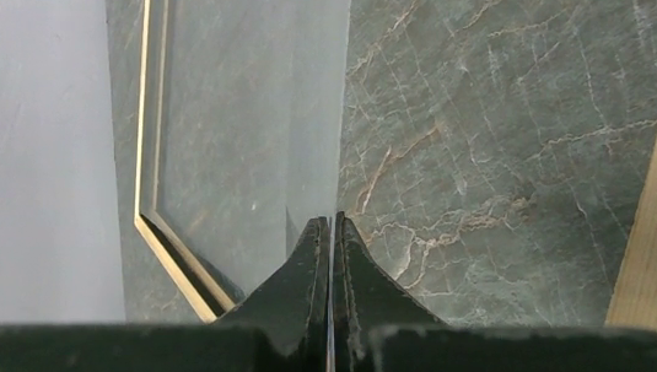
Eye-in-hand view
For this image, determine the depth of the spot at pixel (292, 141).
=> roughly 11.1 in
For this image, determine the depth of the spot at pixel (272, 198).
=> roughly 12.0 in
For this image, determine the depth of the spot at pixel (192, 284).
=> roughly 14.7 in
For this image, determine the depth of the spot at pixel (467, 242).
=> roughly 7.3 in
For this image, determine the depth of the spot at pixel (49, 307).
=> roughly 25.8 in
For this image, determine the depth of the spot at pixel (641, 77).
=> roughly 5.3 in
